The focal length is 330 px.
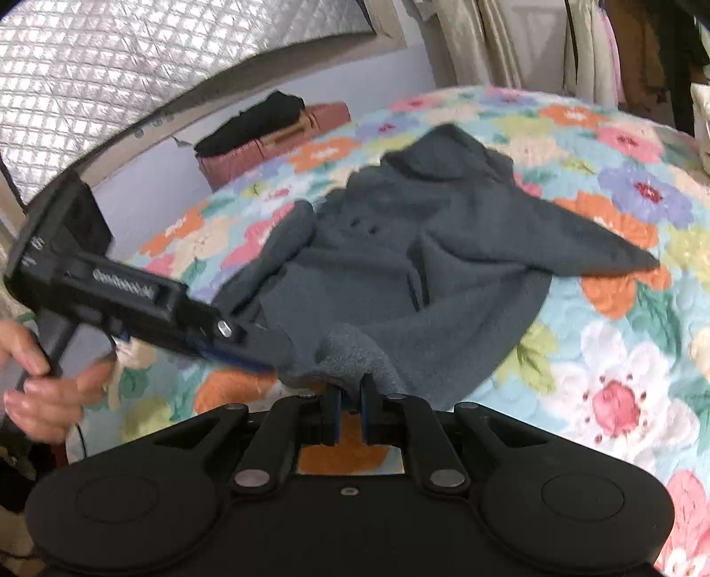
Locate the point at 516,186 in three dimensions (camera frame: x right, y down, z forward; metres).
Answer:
(0.201, -0.146, 0.342)

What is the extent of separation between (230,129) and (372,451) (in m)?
0.89

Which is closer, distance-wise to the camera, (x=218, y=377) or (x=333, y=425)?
(x=333, y=425)

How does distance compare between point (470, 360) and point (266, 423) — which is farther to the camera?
point (470, 360)

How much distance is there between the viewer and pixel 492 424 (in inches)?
3.02

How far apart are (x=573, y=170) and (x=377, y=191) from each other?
11.23 inches

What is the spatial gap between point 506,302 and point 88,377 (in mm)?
295

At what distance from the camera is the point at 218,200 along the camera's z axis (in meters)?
0.65

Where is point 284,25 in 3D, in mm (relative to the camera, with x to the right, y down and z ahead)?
(-203, -889, 748)

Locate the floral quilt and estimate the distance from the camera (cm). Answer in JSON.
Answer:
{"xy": [621, 355], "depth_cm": 18.5}

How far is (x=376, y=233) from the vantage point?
0.36 metres

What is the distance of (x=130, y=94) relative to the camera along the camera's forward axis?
683 millimetres

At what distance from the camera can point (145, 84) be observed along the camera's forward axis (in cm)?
69.1

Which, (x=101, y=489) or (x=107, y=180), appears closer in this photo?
(x=101, y=489)

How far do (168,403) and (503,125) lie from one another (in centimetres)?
71.4

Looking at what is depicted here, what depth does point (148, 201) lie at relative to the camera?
903mm

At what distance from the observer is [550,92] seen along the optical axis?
104.2cm

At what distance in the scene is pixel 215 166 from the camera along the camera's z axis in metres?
0.75
